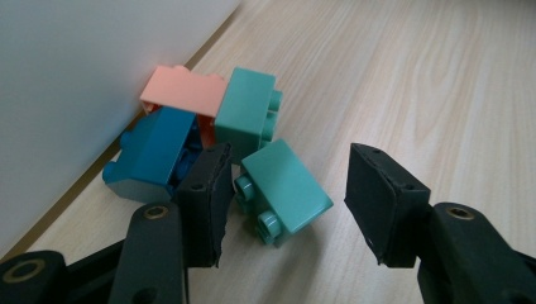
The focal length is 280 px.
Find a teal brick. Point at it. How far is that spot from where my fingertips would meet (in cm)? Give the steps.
Where the fingertips would meet: pixel (291, 170), depth ≈ 11.4 cm
Teal brick: pixel (247, 118), depth ≈ 10.9 cm
Ahead = object depth - fingertip depth = 10.9 - 11.4 = -0.5 cm
Right of the fingertips ≈ -1.8 cm
Down from the fingertips ≈ -2.1 cm
Total distance = sqrt(ahead^2 + right^2 + down^2) = sqrt((-0.5)^2 + (-1.8)^2 + (-2.1)^2) = 2.8 cm
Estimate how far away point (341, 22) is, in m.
0.20
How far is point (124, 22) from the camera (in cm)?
9.8
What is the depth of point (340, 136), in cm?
14.8
